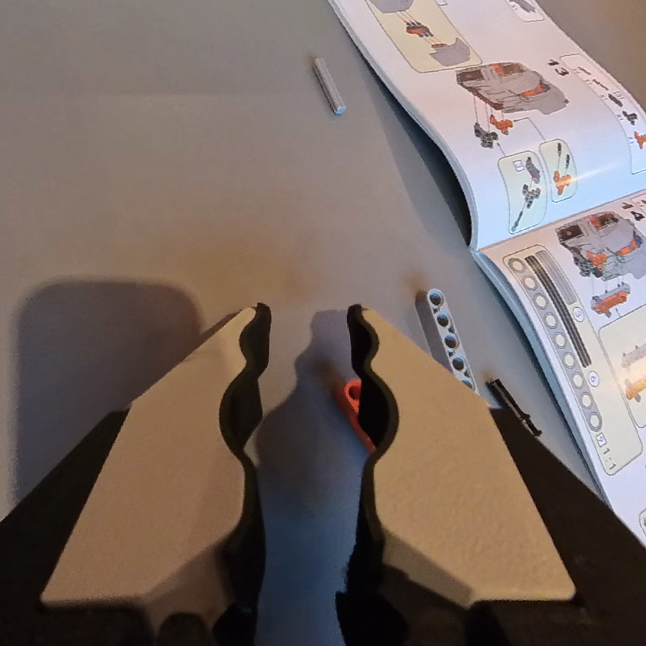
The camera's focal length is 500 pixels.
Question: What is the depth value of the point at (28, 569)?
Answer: 2.5 in

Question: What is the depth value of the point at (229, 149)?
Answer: 6.9 in

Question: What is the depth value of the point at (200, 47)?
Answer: 7.4 in

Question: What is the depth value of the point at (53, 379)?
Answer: 5.1 in

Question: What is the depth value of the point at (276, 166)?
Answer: 7.1 in

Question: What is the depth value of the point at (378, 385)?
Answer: 3.9 in

